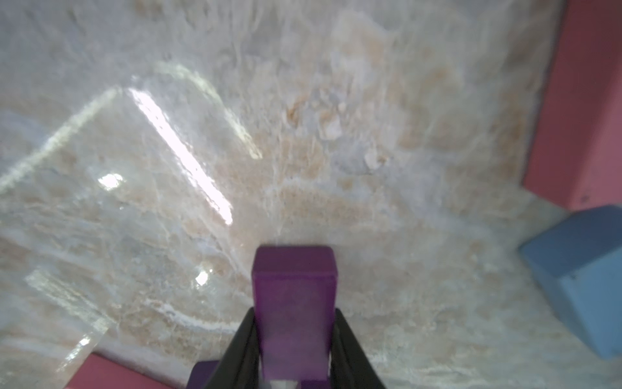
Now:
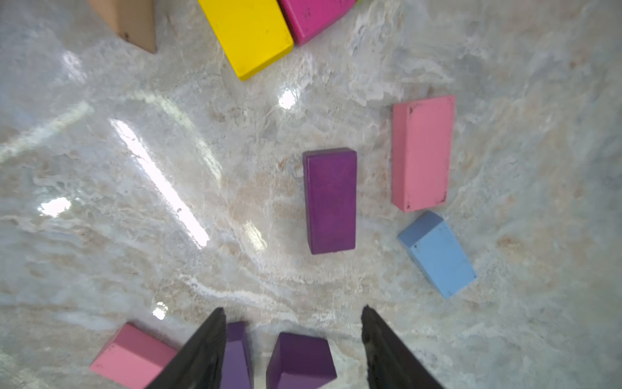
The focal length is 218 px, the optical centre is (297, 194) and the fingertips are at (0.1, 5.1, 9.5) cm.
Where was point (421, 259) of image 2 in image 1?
[576, 297]
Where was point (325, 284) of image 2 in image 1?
[373, 318]
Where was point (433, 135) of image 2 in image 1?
out of view
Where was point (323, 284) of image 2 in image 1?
[370, 318]
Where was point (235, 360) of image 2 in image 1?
out of view
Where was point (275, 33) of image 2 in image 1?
out of view
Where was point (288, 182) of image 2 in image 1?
[308, 150]
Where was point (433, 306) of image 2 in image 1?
[557, 353]
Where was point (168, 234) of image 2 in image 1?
[114, 244]
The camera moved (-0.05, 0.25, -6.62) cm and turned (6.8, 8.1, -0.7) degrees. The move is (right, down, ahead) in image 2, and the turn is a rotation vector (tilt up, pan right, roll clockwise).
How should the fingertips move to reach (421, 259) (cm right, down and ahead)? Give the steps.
Same point in image 1: (576, 297)
Lens distortion: small
Without the rotation = (576, 297) rotated by (-6.8, -8.1, 0.7) degrees = (519, 315)
Shift in x = 519 - 421 = 98 px
Pixels from centre = 519 - 297 = 222 px
Depth = (focal length * move right - pixels from centre * move ahead) / shift = (218 * (-0.05) - 222 * (-6.62)) / 98 = (-10.9 - (-1469.64)) / 98 = 1458.74 / 98 = 14.9 cm
Right of the camera ~ 8.5 cm
Down from the camera ~ 4.1 cm
Offset = (right, down, depth) - fingertips = (8.5, 4.1, 14.9) - (0.1, 5.1, 9.5) = (8.4, -1.0, 5.4) cm
Between the fingers? no
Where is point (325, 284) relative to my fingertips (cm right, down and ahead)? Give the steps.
Same point in image 1: (373, 318)
Lens distortion: small
Without the rotation = (373, 318) rotated by (-6.8, -8.1, 0.7) degrees = (343, 350)
Shift in y = 350 - 284 = 66 px
Pixels from centre = 350 - 194 = 156 px
Depth = (focal length * move down - pixels from centre * move ahead) / shift = (218 * 0.25 - 156 * (-6.62)) / 66 = (54.5 - (-1032.72)) / 66 = 1087.22 / 66 = 16.5 cm
Right of the camera ~ 2.1 cm
Down from the camera ~ 6.3 cm
Offset = (right, down, depth) - fingertips = (2.1, 6.3, 16.5) - (0.1, 5.1, 9.5) = (2.0, 1.2, 7.0) cm
Between the fingers? no
